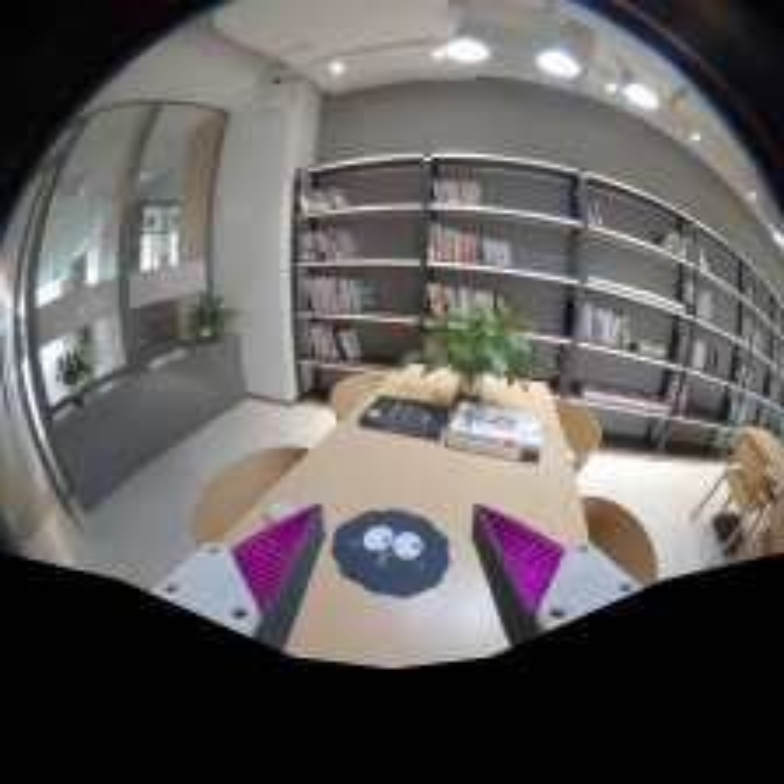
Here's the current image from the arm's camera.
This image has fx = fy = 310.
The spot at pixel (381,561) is 0.0 centimeters above the tabletop.
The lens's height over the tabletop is 46.7 centimeters.
